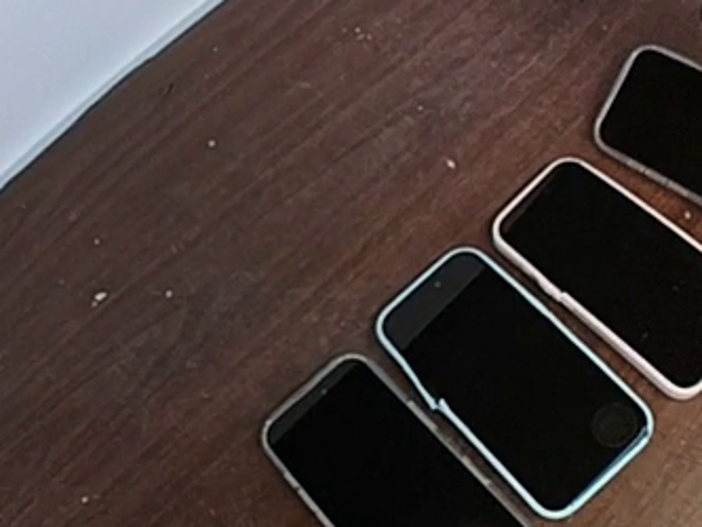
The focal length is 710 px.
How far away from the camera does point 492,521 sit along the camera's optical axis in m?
0.327

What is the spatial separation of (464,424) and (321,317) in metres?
0.111

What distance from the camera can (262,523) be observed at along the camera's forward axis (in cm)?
36.4

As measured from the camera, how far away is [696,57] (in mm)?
438

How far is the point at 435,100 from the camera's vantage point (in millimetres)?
476

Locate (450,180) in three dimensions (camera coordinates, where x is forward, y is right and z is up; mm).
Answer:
(442, 62, 52)

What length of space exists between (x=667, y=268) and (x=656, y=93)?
0.428 ft

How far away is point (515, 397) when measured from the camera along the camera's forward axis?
35.4cm

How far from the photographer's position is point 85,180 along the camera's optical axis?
0.529m

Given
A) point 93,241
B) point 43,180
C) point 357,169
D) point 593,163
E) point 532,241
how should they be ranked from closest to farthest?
point 532,241 → point 593,163 → point 357,169 → point 93,241 → point 43,180

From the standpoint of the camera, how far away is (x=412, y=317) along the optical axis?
391 millimetres

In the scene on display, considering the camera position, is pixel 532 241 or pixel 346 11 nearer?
pixel 532 241

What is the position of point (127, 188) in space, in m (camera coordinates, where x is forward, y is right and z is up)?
(0.512, -0.167, 0.056)

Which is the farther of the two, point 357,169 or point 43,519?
point 357,169

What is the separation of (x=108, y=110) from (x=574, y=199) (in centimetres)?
38.5

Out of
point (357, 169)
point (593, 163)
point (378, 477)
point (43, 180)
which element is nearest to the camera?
point (378, 477)

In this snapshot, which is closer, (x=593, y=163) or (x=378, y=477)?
(x=378, y=477)

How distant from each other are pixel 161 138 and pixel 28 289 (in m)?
0.155

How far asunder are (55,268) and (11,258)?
5.1 cm

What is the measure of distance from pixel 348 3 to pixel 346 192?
19.0cm

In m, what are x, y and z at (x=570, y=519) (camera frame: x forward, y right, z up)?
(0.326, 0.110, -0.126)

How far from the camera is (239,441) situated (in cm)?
39.1

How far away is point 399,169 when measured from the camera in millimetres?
455
